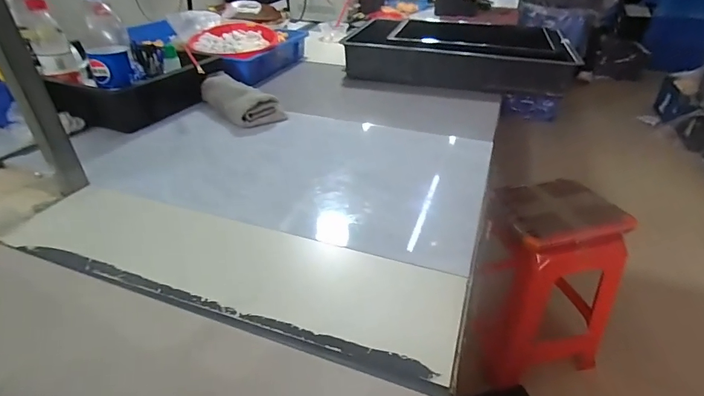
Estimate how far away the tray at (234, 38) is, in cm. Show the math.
Edge pixels: (188, 40), (279, 40)
Actual size ≈ 24.8 cm
Apparent size = 279 − 188 = 91 px
Focal length ≈ 400 px
Depth = focal length × actual size / apparent size = 400 × 24.8 / 91 = 109.0 cm
